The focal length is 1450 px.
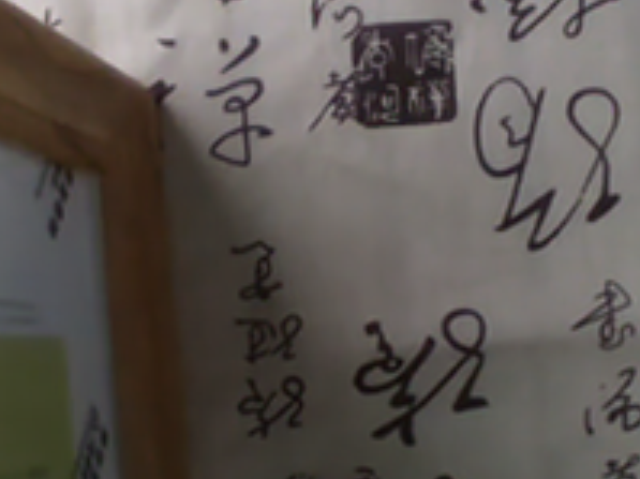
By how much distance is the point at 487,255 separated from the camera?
43.1cm

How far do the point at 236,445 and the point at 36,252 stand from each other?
3.87 inches

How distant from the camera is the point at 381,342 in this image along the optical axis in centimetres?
42.8

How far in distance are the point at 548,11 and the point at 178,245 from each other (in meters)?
0.130

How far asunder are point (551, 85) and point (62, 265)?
6.22 inches

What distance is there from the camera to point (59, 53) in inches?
14.30

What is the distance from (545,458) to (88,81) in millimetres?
170

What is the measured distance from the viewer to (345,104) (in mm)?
435

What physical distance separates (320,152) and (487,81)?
54 millimetres

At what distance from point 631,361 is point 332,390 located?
8.8 cm

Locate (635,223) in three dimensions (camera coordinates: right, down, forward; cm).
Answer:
(9.3, -0.5, 43.3)

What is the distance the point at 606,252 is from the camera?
432mm

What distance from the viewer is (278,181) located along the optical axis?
1.419ft

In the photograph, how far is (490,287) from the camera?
0.430 meters

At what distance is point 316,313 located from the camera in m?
0.428

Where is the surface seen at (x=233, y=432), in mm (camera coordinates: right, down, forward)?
(-26, 57, 424)

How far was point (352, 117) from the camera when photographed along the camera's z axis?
435 mm

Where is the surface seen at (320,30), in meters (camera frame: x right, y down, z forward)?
(0.000, -0.062, 0.437)
